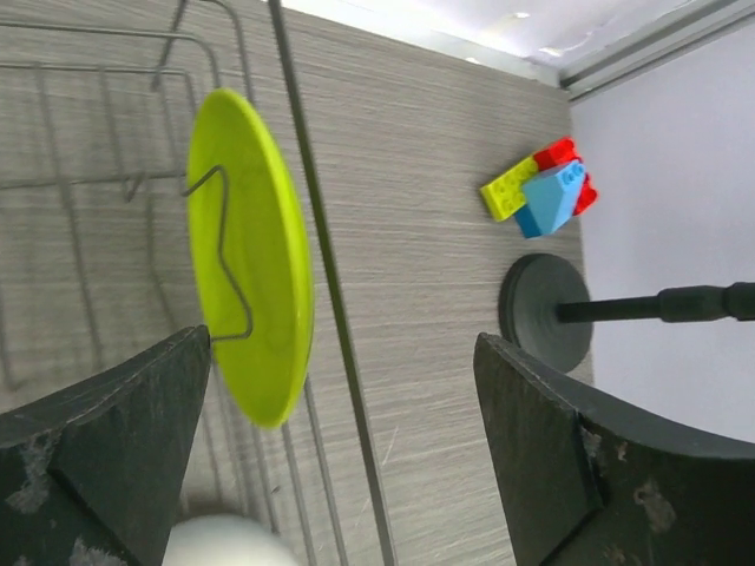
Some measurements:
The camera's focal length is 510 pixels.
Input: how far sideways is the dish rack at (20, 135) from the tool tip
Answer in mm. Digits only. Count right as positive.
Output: -174
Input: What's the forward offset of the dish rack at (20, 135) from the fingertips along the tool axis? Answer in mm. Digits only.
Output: 153
